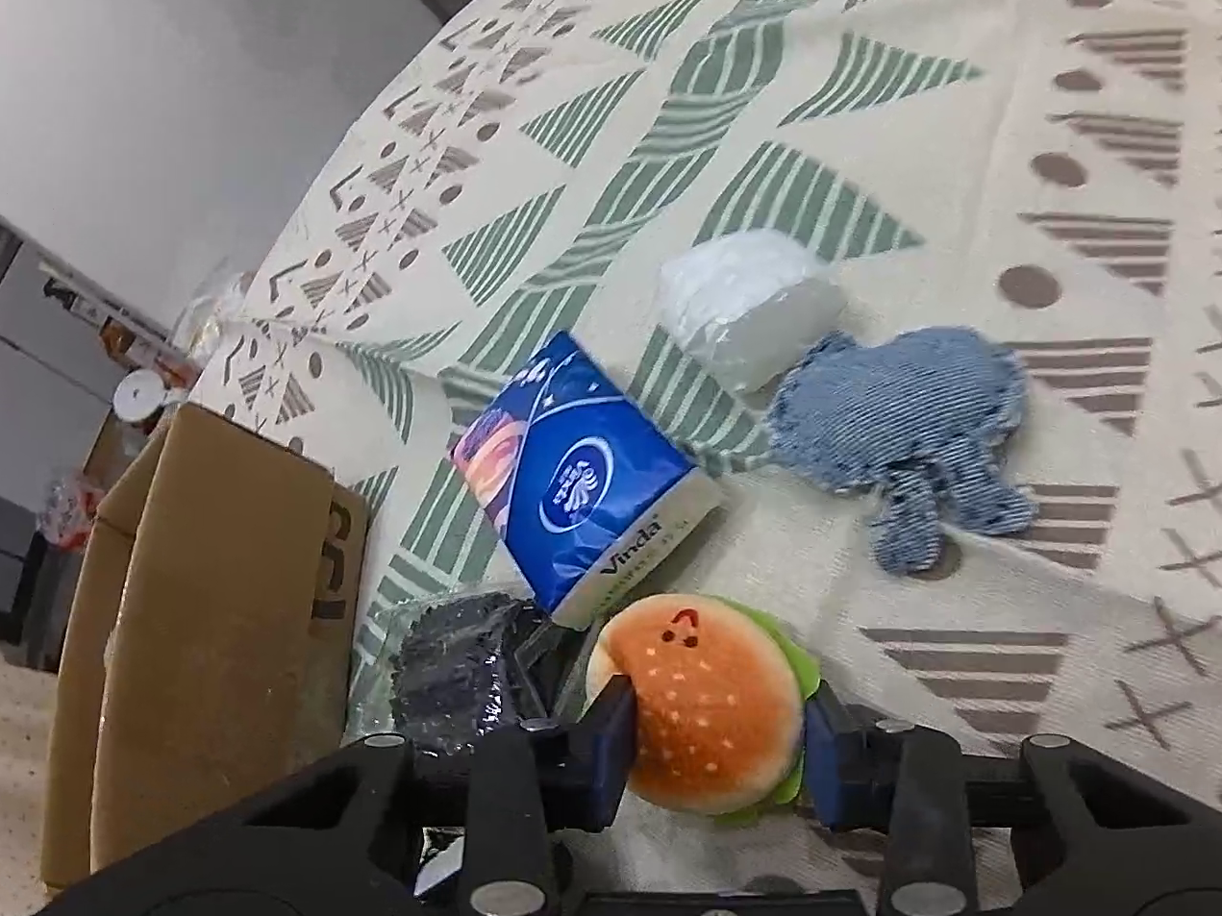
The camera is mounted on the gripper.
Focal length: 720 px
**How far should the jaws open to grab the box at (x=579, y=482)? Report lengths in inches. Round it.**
Maybe 2 in.

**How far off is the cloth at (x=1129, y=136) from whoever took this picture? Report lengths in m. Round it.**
0.18 m from the camera.

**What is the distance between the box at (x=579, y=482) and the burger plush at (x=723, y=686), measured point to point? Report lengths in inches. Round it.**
~3 in

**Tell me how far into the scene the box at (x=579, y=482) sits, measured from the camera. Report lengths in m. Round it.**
Somewhere near 0.17 m.

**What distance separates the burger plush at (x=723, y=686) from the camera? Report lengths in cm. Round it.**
Around 13 cm.

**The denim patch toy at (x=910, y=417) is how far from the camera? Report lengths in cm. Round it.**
16 cm.

